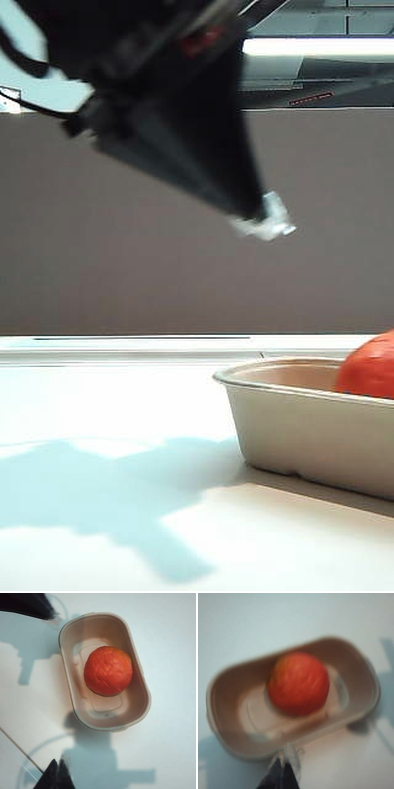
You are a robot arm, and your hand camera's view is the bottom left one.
### Should the TCP slide left or right to align with the orange at (x=107, y=671)?
Confirmed: right.

### How far should I advance the hand so its fingertips are level with the lunchbox at (x=68, y=671)?
Still 196 mm.

### Check whether the end effector's approach axis comes within 28 mm of the lunchbox at (x=68, y=671).
nope

### How far forward is the orange at (x=107, y=671), measured from the fingertips along where the gripper points?
Estimated 173 mm.

